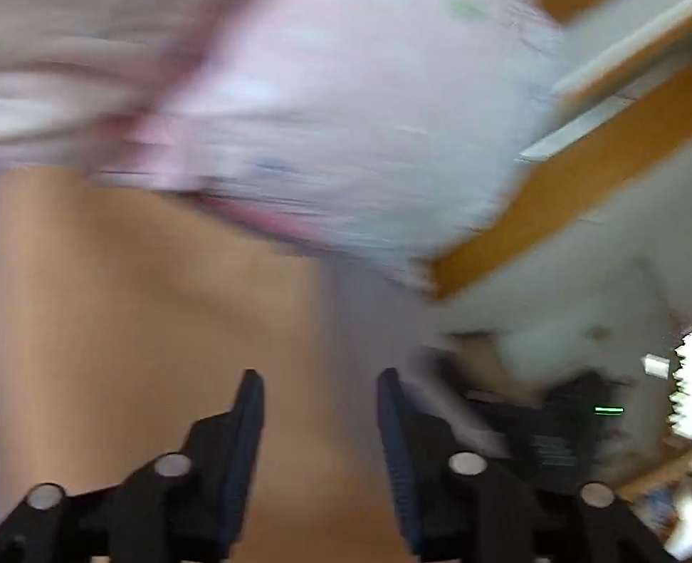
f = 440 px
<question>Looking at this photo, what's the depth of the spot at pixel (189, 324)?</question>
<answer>The spot at pixel (189, 324) sits about 25 cm away.</answer>
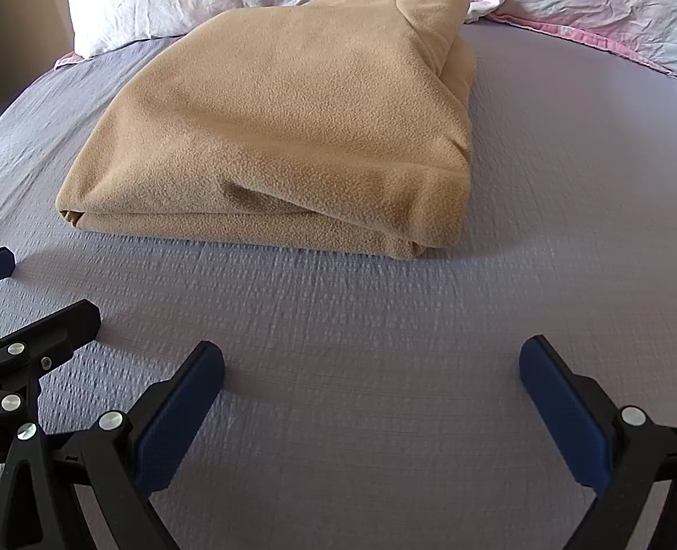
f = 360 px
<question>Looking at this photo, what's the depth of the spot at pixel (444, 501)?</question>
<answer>The spot at pixel (444, 501) sits about 14 cm away.</answer>
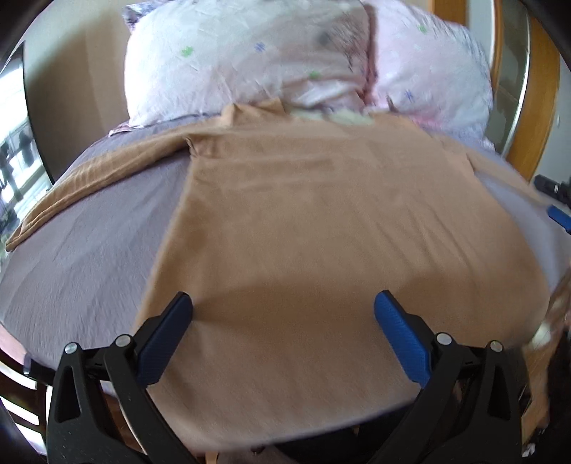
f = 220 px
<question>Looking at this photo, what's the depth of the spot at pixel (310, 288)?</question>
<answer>The spot at pixel (310, 288) sits about 12 cm away.</answer>
